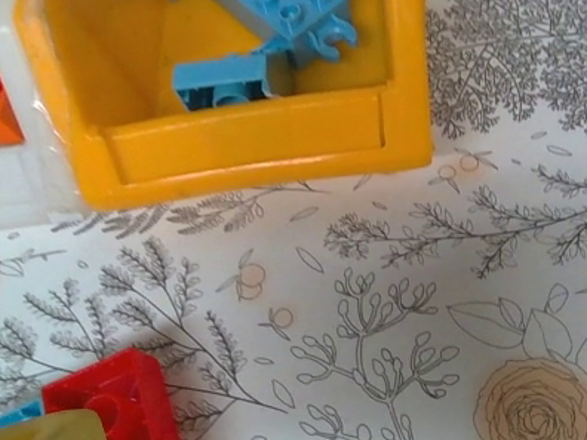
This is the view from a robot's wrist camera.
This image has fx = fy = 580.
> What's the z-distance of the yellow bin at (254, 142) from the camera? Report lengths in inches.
7.5 in.
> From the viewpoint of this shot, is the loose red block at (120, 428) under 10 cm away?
No.
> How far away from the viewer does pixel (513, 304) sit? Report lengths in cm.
18.7 cm.
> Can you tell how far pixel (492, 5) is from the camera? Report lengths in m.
0.240 m.
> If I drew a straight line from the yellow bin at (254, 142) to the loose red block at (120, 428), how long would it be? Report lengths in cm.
9.7 cm.
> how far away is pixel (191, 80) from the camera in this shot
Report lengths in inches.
7.5 in.
